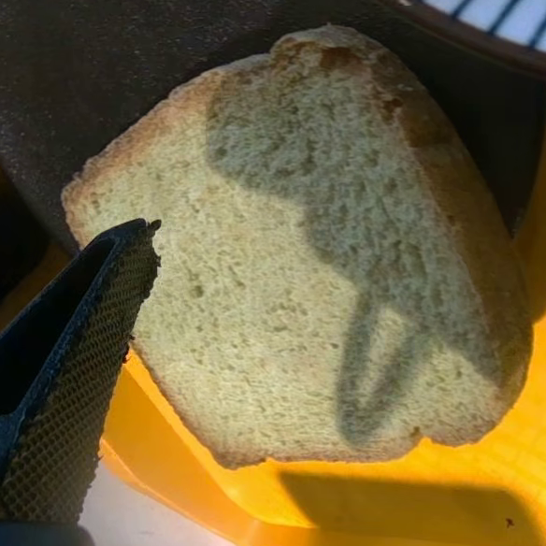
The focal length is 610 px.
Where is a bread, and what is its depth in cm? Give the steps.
Position in the image: (331, 330)
Opposite edges: (206, 73), (407, 450)
Size in pixels = √((407 - 206)² + (450 - 73)²) = 427 px
True size ≈ 9.5 cm
Distance from the camera = focal length · true size / size in pixels = 610 · 9.5 / 427 = 13.6 cm
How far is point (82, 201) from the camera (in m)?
0.178
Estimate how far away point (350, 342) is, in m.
0.134
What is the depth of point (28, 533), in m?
0.061
